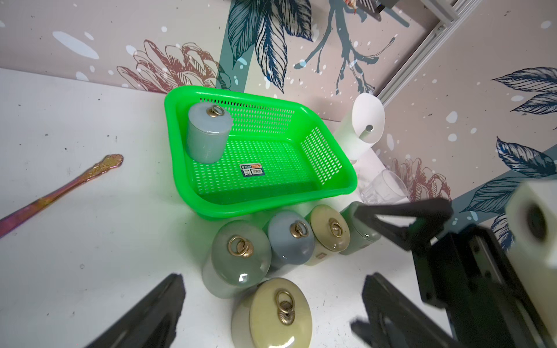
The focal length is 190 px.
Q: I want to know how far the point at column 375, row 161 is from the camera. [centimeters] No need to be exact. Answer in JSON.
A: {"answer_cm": 74}
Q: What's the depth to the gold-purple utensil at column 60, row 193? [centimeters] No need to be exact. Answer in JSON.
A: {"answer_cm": 28}
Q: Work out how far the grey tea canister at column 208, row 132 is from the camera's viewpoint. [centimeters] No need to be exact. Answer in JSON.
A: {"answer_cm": 34}
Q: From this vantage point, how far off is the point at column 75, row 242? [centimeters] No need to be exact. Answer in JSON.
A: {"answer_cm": 25}
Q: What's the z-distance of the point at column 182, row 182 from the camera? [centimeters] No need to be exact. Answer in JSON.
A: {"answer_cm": 26}
